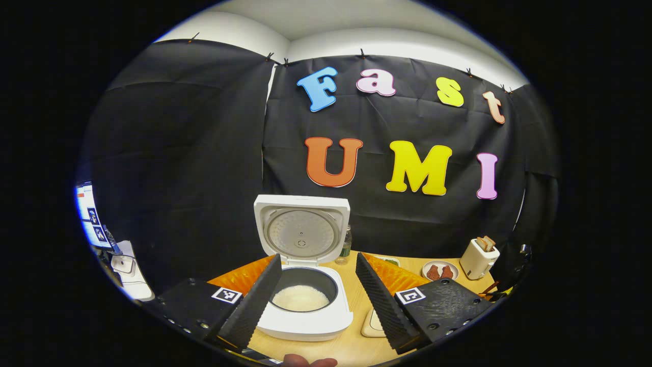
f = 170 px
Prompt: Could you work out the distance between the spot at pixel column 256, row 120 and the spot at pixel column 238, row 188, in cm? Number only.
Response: 44.9

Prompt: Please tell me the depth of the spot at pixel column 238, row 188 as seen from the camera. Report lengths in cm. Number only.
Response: 78.1

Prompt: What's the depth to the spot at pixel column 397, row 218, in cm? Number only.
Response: 74.9

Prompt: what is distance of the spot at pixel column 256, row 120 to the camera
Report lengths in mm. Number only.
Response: 808

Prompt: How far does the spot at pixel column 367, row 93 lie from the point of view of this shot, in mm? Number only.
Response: 716

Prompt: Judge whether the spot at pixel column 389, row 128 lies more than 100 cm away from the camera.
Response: No

